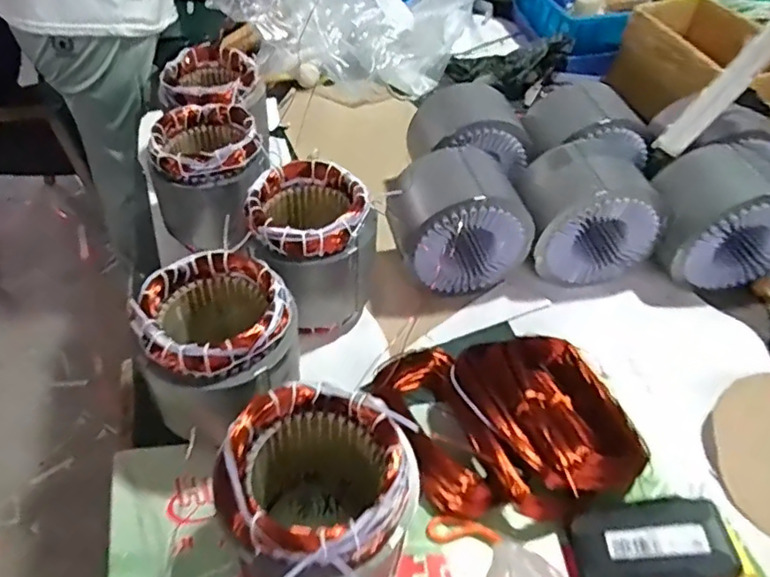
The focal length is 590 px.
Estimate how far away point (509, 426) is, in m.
0.578
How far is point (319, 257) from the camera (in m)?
0.644
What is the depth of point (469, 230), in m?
0.678
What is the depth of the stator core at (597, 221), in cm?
75.4
